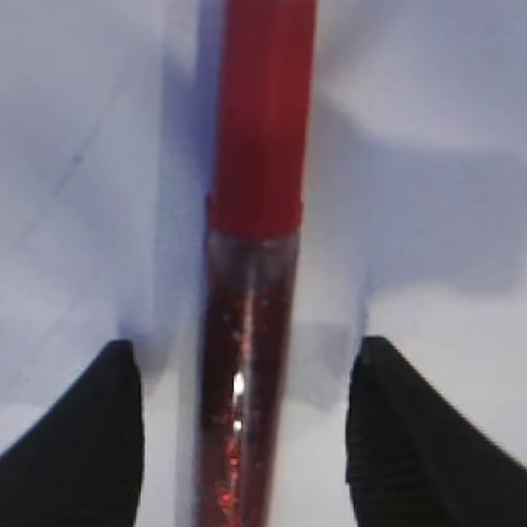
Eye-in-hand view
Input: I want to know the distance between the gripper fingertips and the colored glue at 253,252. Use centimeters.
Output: 2.6 cm
